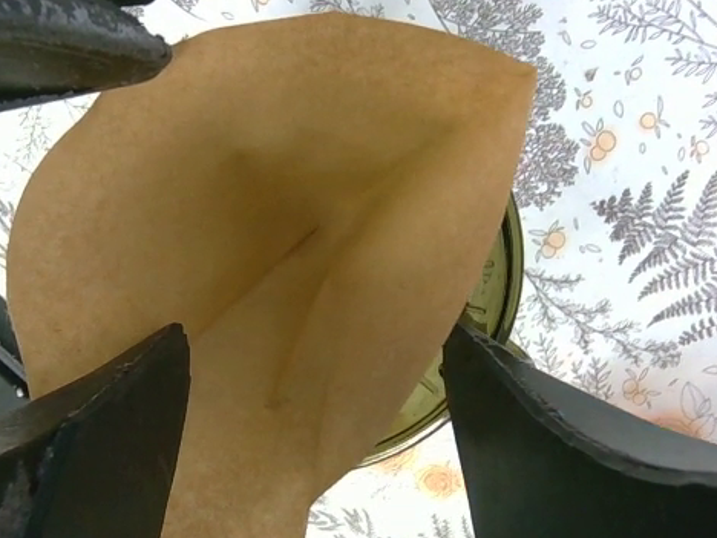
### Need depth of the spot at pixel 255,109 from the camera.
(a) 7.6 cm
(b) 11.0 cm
b

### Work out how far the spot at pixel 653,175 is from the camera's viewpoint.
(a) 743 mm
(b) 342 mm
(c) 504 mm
b

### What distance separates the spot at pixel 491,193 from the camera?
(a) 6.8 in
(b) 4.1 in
b

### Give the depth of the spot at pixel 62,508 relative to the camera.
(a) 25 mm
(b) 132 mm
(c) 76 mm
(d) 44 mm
c

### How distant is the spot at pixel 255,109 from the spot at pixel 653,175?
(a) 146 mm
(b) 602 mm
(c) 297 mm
c

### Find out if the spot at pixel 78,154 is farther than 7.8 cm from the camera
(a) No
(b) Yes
b

